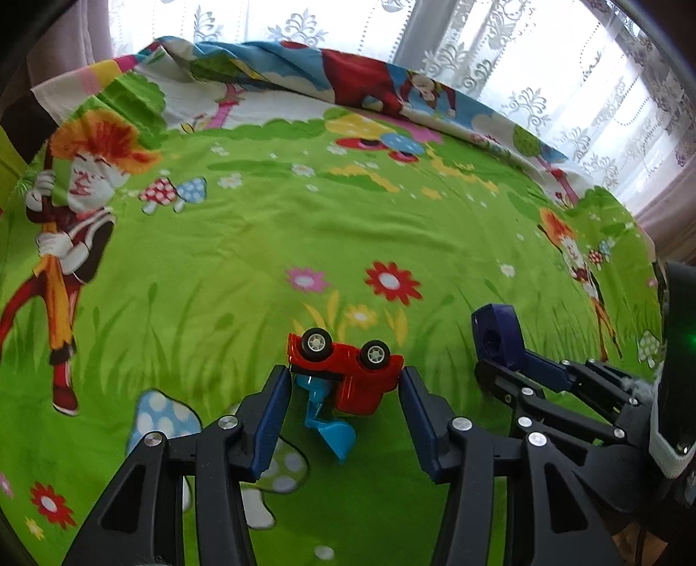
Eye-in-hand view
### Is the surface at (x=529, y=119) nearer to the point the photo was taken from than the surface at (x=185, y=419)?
Nope

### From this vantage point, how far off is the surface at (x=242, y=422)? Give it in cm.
Around 7.2 centimetres

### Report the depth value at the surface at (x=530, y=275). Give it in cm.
Around 22.5 centimetres

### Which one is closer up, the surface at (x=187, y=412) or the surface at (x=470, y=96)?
The surface at (x=187, y=412)

